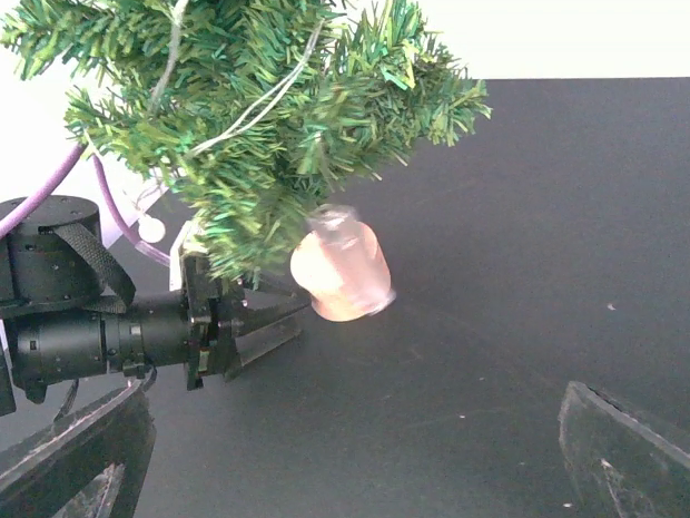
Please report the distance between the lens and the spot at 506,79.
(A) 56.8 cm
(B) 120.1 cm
A
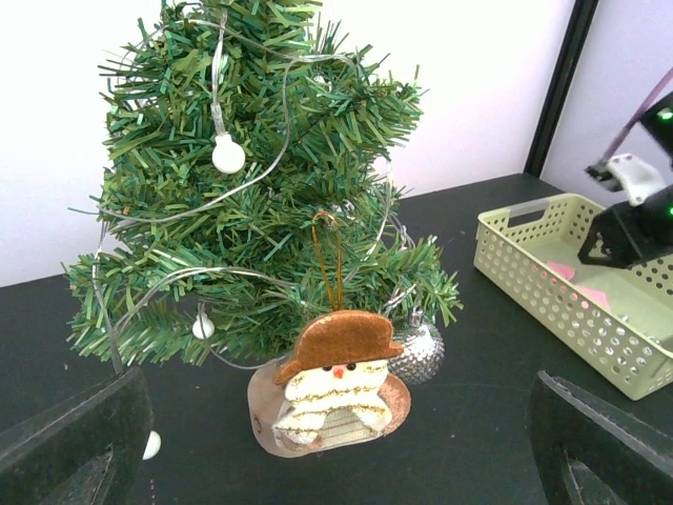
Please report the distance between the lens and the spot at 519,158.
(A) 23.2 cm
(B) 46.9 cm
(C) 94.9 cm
C
